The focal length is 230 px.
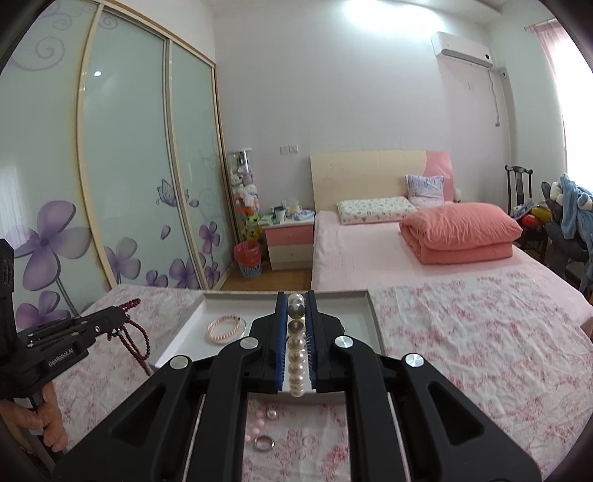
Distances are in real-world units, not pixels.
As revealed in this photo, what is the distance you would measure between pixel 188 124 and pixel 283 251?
1415 millimetres

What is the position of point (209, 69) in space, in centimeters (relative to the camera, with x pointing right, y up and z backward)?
(-90.4, 178.5, -176.8)

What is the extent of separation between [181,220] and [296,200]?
115.0 cm

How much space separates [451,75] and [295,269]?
279.2 centimetres

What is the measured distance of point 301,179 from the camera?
2.214m

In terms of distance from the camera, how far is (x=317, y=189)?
215.2cm

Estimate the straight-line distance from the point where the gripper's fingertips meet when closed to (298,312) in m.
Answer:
0.016

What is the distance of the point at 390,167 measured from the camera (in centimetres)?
200.1

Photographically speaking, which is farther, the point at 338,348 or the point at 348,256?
the point at 348,256

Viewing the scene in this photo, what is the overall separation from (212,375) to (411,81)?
2645 millimetres

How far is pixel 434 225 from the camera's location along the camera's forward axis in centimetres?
102.0

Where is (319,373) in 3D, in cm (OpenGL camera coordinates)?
(0.8, -4.4, -6.7)

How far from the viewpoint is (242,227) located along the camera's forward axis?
91.13 inches

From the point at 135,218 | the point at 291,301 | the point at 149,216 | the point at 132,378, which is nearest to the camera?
the point at 291,301

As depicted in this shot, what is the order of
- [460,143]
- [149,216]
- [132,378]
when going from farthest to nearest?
[460,143] → [149,216] → [132,378]

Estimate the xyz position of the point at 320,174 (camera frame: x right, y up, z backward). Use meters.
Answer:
(0.230, 0.632, -2.110)

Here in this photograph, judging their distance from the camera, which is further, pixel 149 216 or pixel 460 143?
pixel 460 143

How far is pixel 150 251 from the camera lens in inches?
46.75

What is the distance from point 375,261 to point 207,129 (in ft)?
6.062

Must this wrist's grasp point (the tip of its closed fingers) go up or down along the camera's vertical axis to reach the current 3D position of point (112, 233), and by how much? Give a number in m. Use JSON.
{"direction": "up", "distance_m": 0.075}

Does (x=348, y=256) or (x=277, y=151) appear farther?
(x=277, y=151)

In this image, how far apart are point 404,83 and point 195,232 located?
243.7 cm

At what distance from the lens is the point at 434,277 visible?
0.946 metres

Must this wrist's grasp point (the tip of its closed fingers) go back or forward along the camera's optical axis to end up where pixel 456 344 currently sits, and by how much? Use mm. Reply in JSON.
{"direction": "forward", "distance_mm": 126}

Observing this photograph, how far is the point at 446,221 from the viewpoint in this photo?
102.3 centimetres

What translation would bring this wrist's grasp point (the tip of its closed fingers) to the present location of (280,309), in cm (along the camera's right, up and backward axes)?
(-0.8, 0.5, 2.8)

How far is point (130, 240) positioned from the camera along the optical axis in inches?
40.11
